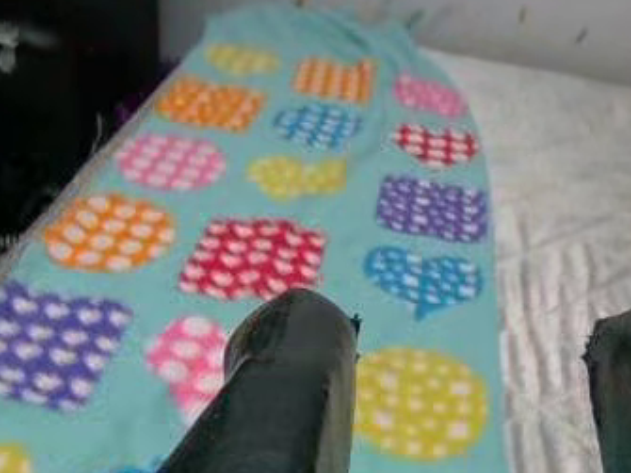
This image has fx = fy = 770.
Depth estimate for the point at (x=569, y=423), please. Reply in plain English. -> Approximately 24.8 inches.
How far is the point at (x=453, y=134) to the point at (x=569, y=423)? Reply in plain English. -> About 22.3 inches apart.
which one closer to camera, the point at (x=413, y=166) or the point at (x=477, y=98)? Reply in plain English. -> It looks like the point at (x=413, y=166) is nearer.
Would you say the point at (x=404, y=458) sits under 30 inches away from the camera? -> Yes
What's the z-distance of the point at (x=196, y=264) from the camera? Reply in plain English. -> The camera is 30.6 inches from the point at (x=196, y=264).
